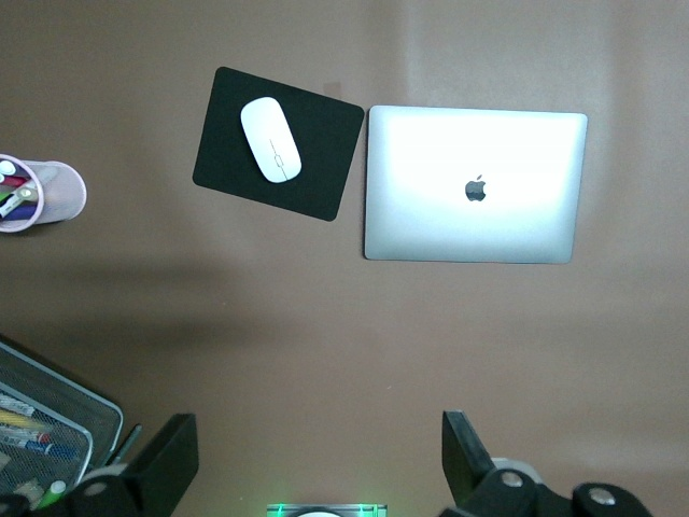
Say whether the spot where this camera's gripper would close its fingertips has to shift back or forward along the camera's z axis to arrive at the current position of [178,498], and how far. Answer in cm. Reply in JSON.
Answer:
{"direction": "back", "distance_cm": 2.9}

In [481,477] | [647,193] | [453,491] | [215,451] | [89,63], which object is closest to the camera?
[481,477]

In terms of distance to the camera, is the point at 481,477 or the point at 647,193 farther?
the point at 647,193

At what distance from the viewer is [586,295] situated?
24.61 inches

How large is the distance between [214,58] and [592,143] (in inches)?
21.06

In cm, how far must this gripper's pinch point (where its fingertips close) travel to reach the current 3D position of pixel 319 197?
45.5

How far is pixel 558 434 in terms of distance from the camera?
66.6cm

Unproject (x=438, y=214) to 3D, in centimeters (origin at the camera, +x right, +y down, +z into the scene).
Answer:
(12.9, -6.9, 59.3)

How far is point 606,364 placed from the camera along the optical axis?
646 millimetres

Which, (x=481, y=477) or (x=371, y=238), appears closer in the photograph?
(x=481, y=477)

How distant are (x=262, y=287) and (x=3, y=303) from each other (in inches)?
15.05

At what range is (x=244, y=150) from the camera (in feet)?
1.89

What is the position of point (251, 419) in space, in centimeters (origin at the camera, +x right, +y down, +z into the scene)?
(-15.1, 24.5, 65.2)

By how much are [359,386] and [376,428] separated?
0.254 ft

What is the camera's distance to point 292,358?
24.97 inches

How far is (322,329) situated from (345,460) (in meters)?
0.23

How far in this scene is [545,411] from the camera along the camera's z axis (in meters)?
0.66

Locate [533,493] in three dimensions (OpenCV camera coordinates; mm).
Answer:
(44, 55, 99)

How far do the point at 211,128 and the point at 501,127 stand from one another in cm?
39.9

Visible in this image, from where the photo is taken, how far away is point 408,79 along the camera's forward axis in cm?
56.4

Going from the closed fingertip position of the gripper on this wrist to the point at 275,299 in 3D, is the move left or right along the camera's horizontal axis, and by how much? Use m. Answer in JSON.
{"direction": "left", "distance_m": 0.097}

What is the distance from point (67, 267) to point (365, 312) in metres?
0.44

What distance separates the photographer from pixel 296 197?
1.937 ft

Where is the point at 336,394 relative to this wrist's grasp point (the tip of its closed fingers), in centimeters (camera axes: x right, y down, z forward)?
(-0.7, 14.2, 48.3)

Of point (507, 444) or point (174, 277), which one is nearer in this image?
point (174, 277)

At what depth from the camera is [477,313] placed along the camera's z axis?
62.7cm

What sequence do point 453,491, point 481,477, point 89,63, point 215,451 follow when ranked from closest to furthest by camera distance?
point 481,477 < point 453,491 < point 89,63 < point 215,451
